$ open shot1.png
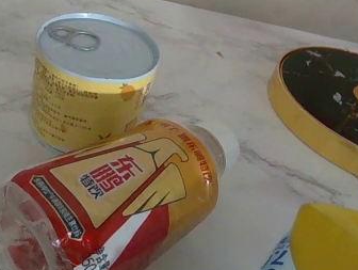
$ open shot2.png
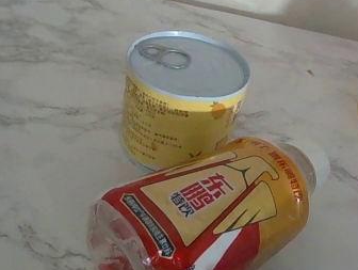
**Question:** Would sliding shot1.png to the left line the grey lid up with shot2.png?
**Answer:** no

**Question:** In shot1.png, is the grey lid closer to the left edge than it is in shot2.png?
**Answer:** yes

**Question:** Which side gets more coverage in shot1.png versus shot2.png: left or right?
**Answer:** right

